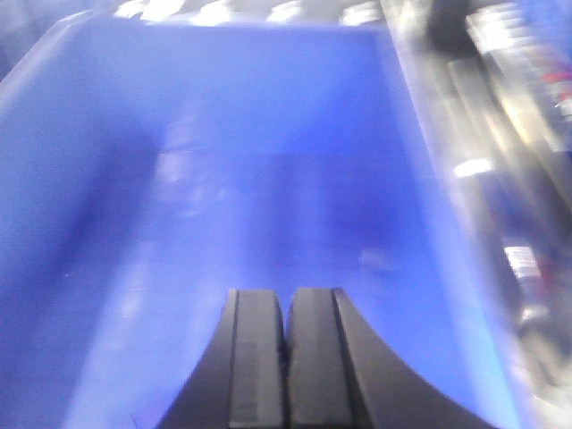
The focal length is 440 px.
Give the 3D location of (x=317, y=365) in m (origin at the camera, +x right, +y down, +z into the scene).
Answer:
(0.007, 0.032, 0.087)

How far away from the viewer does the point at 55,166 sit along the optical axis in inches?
16.90

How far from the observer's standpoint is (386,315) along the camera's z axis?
0.395m

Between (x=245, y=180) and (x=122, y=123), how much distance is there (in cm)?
16.9

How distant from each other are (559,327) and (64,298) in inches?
16.89

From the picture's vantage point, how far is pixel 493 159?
0.623 m

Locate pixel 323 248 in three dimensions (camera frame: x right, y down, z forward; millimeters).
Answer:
(42, 51, 474)

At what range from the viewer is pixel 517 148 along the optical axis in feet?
2.030

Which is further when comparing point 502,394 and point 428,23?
point 428,23

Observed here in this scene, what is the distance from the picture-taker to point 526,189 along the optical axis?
0.565 m

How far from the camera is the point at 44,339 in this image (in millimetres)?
390

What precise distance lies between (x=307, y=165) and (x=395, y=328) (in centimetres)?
25.7

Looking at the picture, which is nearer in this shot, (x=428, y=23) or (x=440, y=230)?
(x=440, y=230)

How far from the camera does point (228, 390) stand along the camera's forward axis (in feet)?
0.252

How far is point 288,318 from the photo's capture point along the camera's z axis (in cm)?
10.3

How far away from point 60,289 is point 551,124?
0.666 meters

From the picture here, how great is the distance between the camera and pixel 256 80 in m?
0.516

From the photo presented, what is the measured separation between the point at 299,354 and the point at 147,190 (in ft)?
1.541

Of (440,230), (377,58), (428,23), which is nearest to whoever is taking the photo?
(440,230)

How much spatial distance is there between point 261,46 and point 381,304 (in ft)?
0.989

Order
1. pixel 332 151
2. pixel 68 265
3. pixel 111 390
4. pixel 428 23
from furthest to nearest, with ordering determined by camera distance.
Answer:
pixel 428 23
pixel 332 151
pixel 68 265
pixel 111 390

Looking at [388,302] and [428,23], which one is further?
[428,23]

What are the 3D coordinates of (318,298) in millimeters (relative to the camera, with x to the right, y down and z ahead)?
(8, 24, 107)
